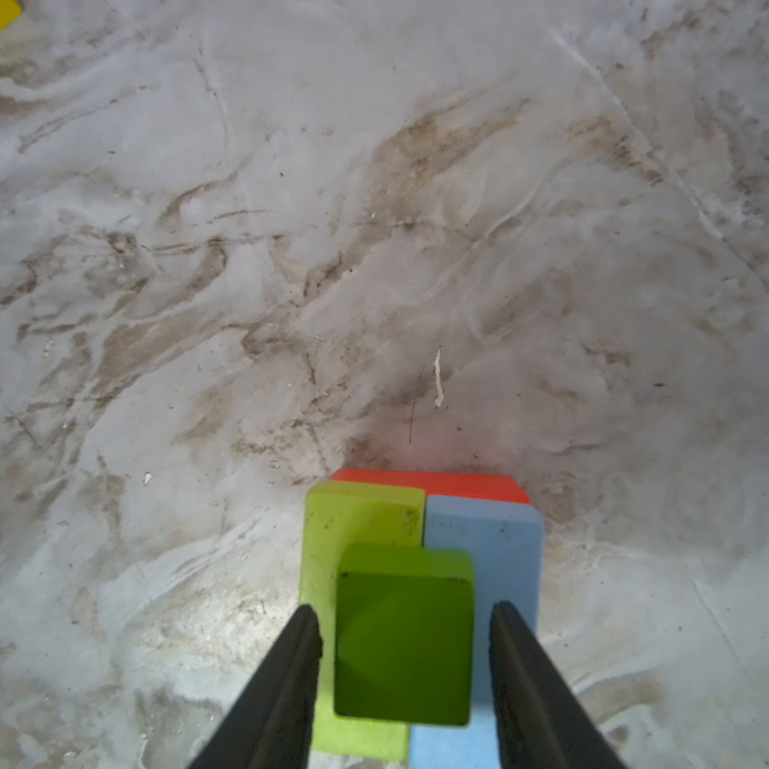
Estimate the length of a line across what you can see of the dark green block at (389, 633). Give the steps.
Physical size: about 2.7 cm
Endpoints: (337, 631), (472, 637)
Apparent size = sqrt((472 - 337)^2 + (637 - 631)^2) = 135 px
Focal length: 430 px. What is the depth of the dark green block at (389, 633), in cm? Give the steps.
Distance from the camera = focal length * physical size / apparent size = 430 * 2.7 / 135 = 8.6 cm
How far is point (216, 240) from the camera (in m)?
0.156
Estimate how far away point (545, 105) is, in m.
0.148
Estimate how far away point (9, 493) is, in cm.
16.1
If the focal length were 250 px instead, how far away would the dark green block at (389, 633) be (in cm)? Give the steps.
Distance from the camera = focal length * physical size / apparent size = 250 * 2.7 / 135 = 5.0 cm
